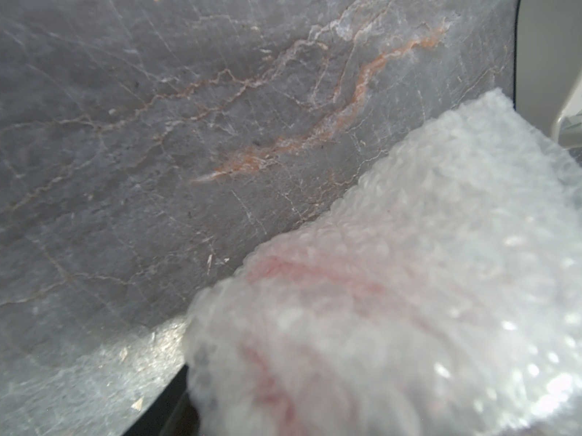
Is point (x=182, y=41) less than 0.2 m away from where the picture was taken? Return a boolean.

True

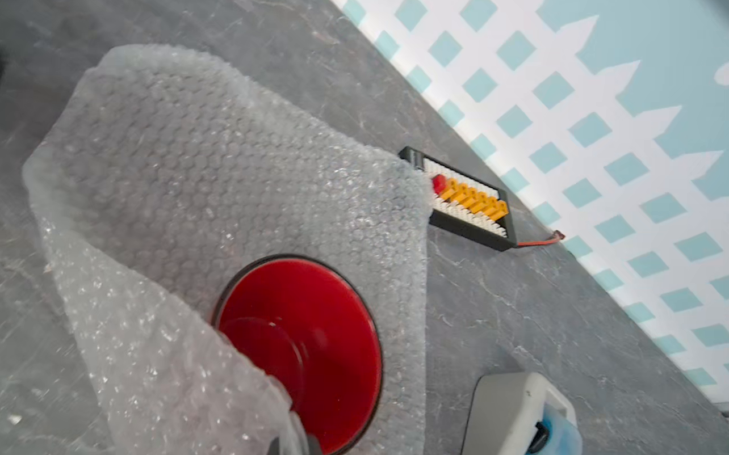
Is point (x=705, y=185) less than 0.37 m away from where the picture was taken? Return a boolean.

False

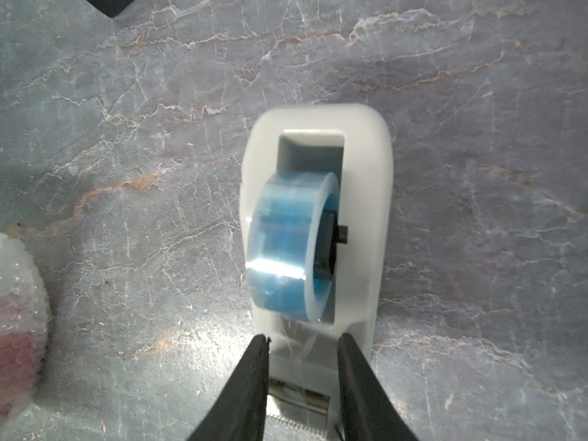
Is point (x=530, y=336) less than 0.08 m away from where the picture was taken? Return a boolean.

False

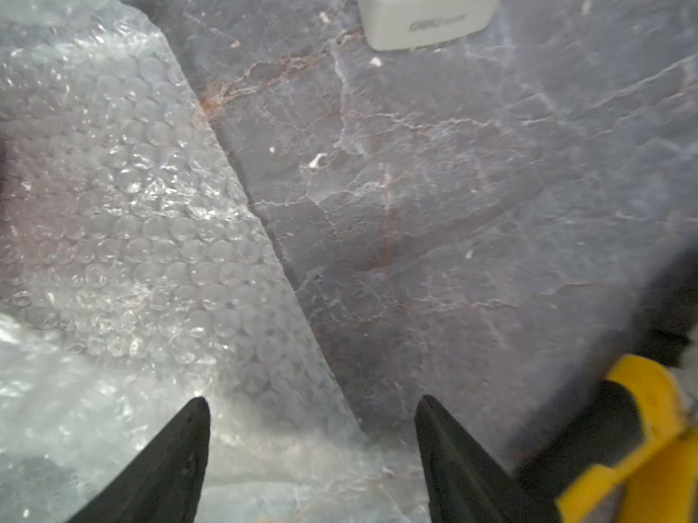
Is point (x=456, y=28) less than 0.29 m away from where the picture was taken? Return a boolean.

True

